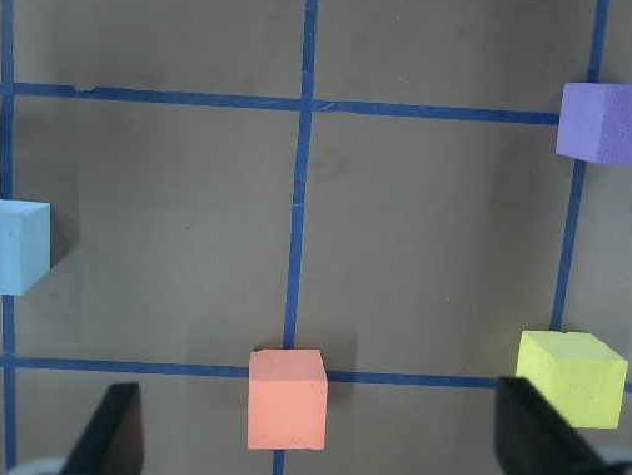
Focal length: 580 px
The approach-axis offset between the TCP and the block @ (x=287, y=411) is 28.8 centimeters.
